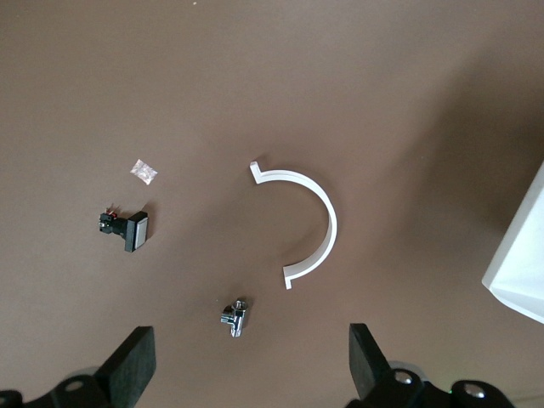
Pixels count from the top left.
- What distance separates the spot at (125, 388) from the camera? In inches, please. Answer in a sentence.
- That's 4.8 inches.
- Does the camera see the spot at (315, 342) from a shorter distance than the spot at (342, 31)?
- No
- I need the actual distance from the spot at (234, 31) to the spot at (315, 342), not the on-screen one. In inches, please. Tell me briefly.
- Somewhere around 18.8 inches.
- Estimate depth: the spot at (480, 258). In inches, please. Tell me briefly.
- Roughly 19.5 inches from the viewpoint.
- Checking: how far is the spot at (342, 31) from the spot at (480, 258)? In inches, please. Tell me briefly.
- Straight line: 15.1 inches.
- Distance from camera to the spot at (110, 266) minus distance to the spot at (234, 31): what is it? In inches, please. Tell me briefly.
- 4.3 inches behind.
